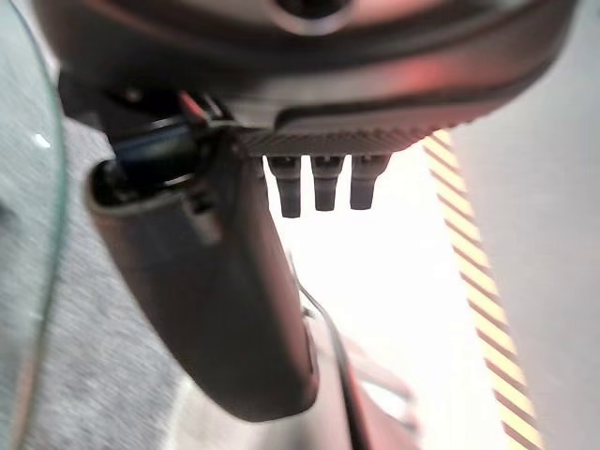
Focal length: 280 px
hey which is further back, the spot at (307, 364) or the spot at (52, 22)
(A) the spot at (307, 364)
(B) the spot at (52, 22)
A
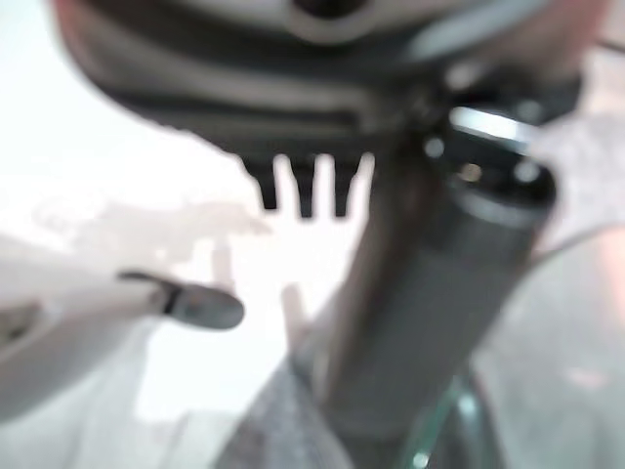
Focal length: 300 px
hey which is further back, the spot at (239, 142) or the spot at (63, 301)
(A) the spot at (239, 142)
(B) the spot at (63, 301)
B
